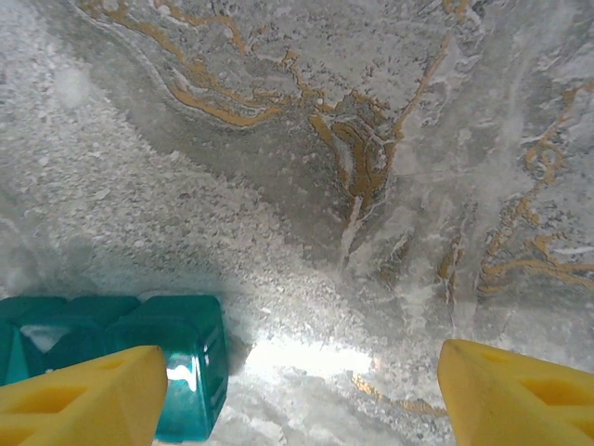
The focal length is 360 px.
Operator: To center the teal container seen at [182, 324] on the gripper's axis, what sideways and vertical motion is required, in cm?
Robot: left: 3.3 and up: 0.3
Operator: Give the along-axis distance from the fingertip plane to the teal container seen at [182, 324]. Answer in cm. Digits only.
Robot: 1.0
